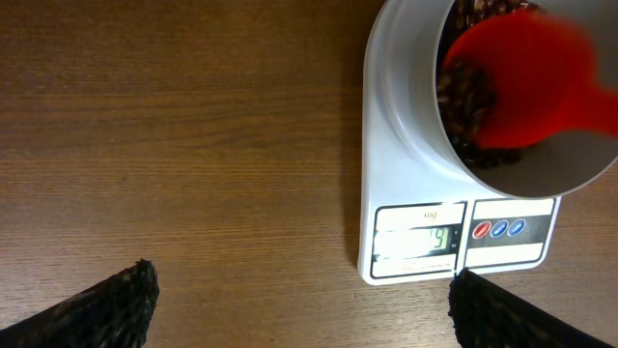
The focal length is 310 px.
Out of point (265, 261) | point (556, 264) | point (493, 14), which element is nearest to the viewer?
point (493, 14)

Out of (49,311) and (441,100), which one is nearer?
(49,311)

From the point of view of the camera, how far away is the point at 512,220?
0.757 feet

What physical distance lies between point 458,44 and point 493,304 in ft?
0.47

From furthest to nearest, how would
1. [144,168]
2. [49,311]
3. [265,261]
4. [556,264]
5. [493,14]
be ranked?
[556,264], [265,261], [144,168], [493,14], [49,311]

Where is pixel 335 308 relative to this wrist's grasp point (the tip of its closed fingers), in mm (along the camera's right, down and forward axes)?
(21, 68, 144)

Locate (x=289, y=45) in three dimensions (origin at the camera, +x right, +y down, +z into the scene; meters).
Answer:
(-0.013, -0.084, 0.204)

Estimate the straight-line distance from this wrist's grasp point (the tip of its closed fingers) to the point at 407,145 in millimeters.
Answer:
127

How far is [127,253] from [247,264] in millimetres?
79

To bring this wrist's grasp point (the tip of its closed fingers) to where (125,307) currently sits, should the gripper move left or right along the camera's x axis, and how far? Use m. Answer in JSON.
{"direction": "left", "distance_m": 0.046}

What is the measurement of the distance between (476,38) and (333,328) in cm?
21.8

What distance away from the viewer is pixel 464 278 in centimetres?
8.9

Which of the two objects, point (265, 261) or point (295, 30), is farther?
point (265, 261)

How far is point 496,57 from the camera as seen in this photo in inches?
6.72

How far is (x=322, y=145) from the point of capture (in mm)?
218

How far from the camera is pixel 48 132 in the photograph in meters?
0.19

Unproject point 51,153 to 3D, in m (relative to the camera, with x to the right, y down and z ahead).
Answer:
(-0.158, -0.013, 0.190)

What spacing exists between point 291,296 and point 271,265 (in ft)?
0.10

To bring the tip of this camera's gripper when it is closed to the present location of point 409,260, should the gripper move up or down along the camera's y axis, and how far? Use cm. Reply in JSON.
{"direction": "down", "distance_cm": 2.7}

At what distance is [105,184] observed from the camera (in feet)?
0.65

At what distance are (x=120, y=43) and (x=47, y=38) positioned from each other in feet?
0.13

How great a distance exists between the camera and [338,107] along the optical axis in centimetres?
21.6

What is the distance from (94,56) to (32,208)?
0.10m

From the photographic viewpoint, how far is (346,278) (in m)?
0.24

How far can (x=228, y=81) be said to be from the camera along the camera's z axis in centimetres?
20.1

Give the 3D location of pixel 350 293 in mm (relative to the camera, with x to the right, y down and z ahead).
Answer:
(31, 90, 239)

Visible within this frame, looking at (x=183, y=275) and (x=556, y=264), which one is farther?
(x=556, y=264)
